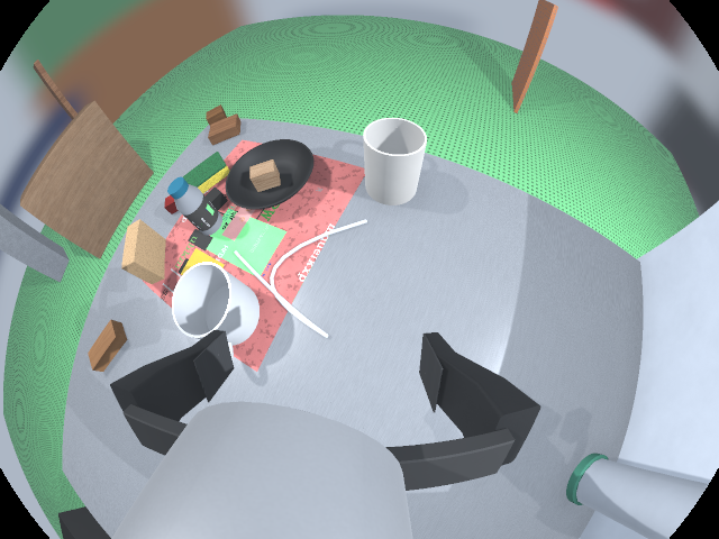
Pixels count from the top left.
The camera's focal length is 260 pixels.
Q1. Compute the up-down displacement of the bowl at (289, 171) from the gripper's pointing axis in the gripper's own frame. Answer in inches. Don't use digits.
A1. up: six inches

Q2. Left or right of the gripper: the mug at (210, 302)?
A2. left

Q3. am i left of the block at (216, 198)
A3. no

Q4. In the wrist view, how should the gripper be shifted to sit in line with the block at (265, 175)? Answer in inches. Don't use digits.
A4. left: five inches, up: five inches

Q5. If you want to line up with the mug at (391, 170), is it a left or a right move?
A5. right

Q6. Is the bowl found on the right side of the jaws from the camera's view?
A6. no

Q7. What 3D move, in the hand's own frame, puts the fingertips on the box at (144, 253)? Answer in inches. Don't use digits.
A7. left: thirteen inches, up: one inch, forward: eight inches

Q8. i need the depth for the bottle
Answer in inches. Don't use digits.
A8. twelve inches

